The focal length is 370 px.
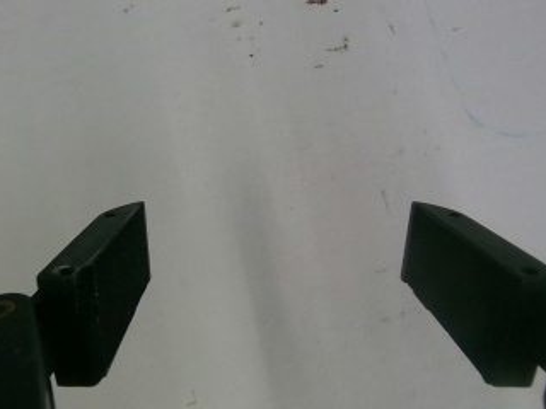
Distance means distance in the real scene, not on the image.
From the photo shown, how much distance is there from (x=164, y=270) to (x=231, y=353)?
60 mm

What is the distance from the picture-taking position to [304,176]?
0.717 ft

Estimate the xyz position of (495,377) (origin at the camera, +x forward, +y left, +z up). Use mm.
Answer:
(77, -44, -34)

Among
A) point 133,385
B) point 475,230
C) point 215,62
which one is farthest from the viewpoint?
point 215,62

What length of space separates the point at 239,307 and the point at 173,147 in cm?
10.0

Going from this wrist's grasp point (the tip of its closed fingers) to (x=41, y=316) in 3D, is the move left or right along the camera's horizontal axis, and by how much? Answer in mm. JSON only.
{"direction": "left", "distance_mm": 41}

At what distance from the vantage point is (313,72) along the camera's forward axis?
0.23 m

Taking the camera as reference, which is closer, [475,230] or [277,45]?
[475,230]

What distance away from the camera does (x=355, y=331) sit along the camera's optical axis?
21.1 centimetres

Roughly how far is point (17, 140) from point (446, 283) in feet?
0.77

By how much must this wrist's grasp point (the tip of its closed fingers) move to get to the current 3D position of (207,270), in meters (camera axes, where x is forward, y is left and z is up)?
(0.096, 0.037, -0.031)

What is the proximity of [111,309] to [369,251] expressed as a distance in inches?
6.56

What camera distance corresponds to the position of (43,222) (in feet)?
0.67

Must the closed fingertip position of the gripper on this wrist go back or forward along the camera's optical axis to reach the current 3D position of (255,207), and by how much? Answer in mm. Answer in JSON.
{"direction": "forward", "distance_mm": 102}

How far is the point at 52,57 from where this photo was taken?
0.21m

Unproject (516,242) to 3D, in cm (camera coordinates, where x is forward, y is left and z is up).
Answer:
(22.4, -13.9, -2.2)

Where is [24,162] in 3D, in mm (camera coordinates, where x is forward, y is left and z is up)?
(207, 147, 25)

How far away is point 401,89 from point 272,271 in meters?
0.13

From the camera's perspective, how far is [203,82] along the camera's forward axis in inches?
8.66

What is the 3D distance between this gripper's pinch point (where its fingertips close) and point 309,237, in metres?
0.10

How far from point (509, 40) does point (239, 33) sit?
0.16 metres

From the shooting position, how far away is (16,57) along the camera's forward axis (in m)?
0.21

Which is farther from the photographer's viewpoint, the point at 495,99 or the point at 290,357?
the point at 495,99

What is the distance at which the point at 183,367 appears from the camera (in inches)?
7.94

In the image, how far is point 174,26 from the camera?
0.22 m

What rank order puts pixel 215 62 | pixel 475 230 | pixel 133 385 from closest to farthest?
pixel 475 230, pixel 133 385, pixel 215 62

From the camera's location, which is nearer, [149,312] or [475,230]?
[475,230]
